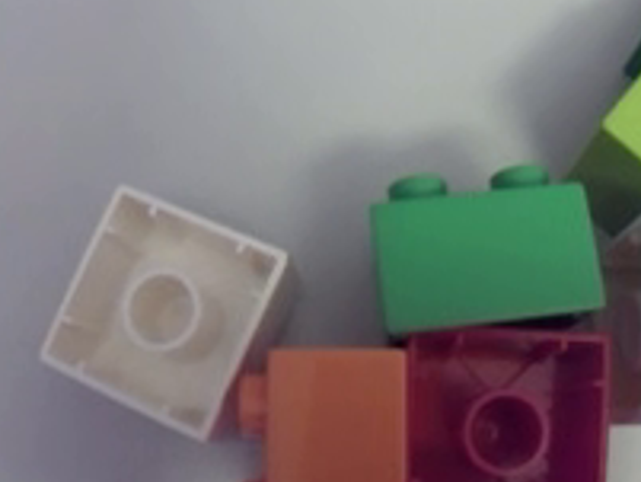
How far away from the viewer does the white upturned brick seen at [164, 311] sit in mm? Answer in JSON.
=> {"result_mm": 118}
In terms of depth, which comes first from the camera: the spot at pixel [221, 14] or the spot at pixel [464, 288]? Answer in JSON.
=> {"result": "spot at pixel [464, 288]"}
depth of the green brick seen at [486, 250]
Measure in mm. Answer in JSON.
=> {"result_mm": 103}
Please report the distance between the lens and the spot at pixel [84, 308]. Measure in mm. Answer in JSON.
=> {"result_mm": 120}
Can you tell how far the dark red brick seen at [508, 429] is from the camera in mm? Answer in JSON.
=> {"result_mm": 104}
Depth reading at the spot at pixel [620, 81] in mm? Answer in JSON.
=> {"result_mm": 139}
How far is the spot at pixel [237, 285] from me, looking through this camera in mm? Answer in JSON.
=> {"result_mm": 119}
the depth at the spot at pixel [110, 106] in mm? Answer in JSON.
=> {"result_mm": 147}
